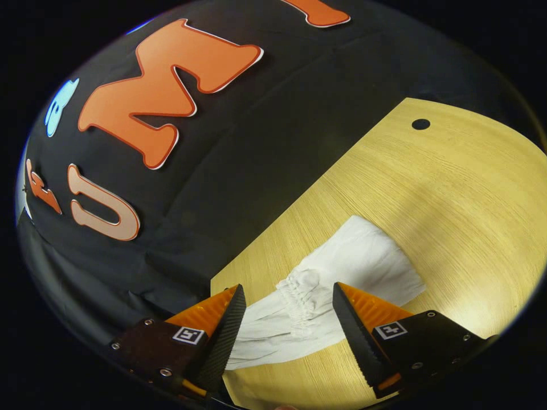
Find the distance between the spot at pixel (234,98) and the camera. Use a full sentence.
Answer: The distance between the lens and the spot at pixel (234,98) is 29.0 centimetres.
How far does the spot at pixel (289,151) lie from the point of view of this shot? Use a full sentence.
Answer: From where the picture was taken, the spot at pixel (289,151) is about 41.0 centimetres away.
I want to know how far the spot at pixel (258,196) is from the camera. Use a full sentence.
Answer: The spot at pixel (258,196) lies at roughly 47.6 centimetres from the camera.
